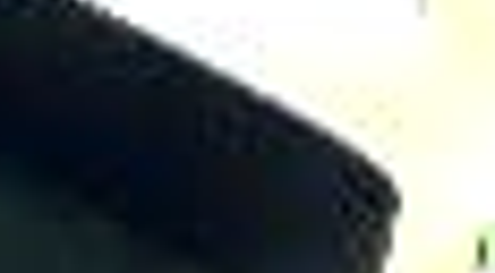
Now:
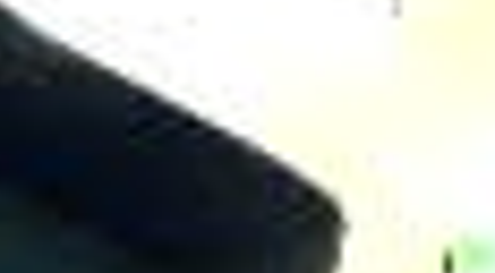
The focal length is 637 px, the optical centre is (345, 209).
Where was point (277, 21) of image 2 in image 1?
[302, 6]
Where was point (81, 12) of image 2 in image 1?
out of view
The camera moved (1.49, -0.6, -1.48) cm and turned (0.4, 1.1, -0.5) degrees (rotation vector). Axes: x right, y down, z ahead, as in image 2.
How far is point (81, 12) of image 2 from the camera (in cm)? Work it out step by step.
In image 1: out of view, so can't triangulate
Depth by eye ≈ 51.9 cm
